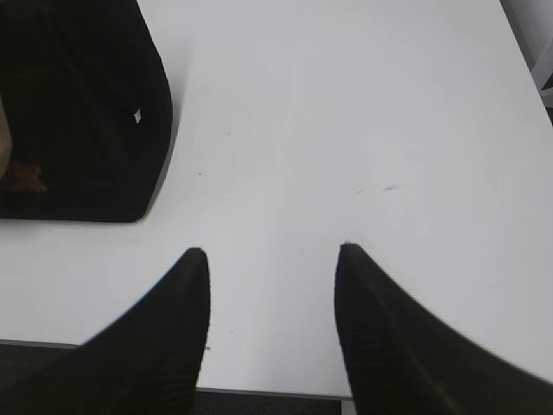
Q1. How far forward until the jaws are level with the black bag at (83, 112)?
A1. approx. 19.7 centimetres

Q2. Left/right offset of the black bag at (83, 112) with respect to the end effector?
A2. left by 12.9 centimetres

